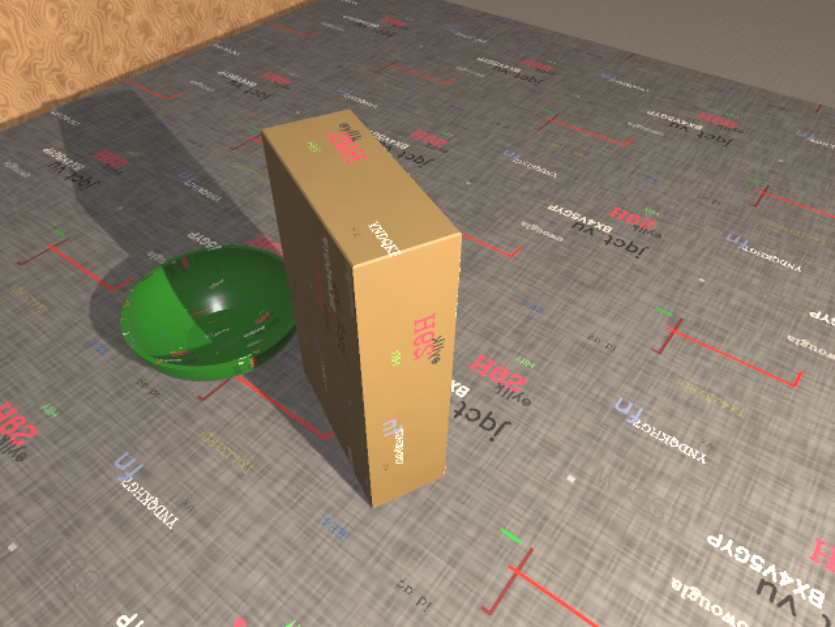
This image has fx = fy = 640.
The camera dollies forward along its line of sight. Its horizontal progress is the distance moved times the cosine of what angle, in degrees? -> 45°
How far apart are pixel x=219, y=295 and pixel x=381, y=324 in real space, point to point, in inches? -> 10.3 inches
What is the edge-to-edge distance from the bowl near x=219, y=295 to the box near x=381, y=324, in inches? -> 0.3 inches
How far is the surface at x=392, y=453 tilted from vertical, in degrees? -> 0°
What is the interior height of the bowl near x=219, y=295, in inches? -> 1.4 inches
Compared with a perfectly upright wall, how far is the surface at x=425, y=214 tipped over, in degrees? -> 90°
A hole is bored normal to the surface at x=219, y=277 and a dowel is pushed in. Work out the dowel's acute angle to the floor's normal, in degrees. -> 44°
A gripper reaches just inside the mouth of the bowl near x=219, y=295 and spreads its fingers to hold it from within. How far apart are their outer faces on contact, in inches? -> 4.7 inches
